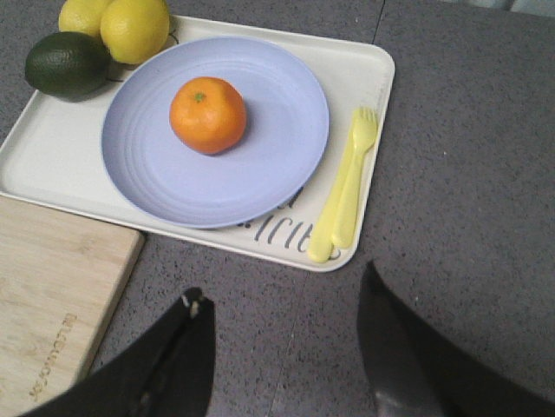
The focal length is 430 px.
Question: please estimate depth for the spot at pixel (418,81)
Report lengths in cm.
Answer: 46.0

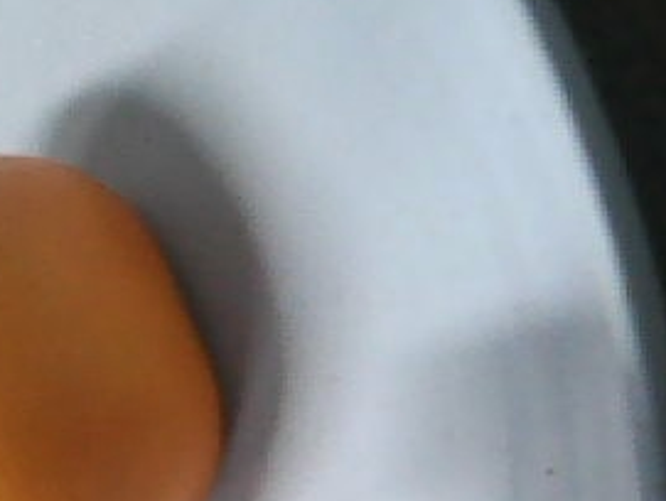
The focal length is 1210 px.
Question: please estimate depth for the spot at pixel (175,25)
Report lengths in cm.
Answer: 18.4

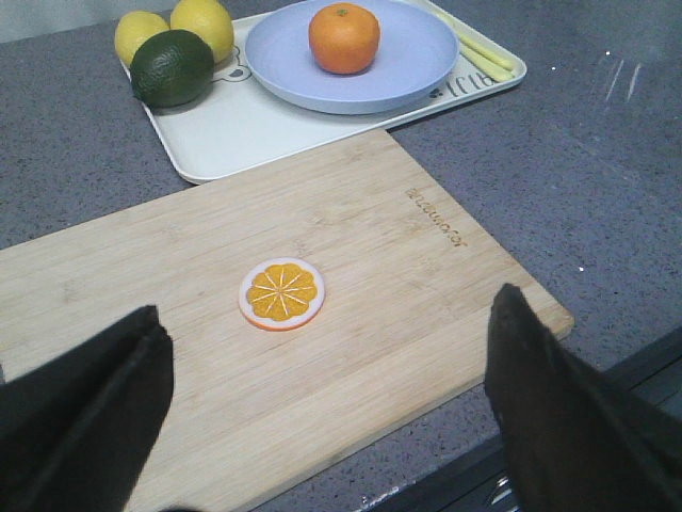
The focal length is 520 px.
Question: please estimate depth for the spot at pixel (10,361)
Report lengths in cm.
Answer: 31.4

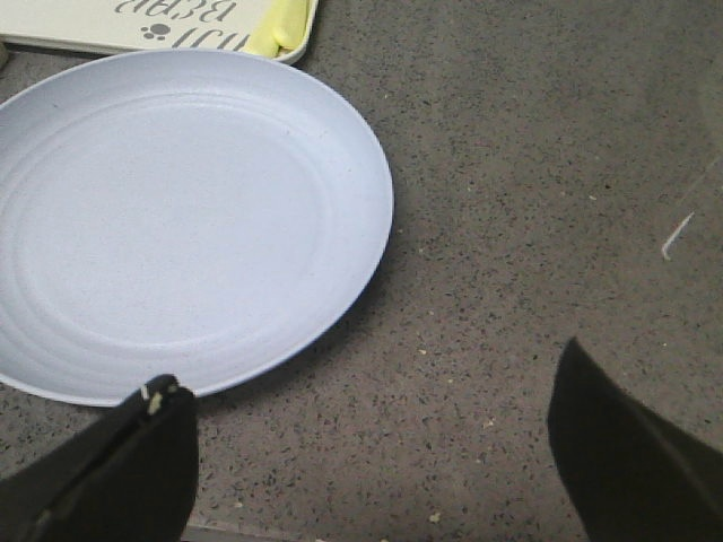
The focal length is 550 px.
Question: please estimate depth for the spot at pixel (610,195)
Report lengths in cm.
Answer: 33.4

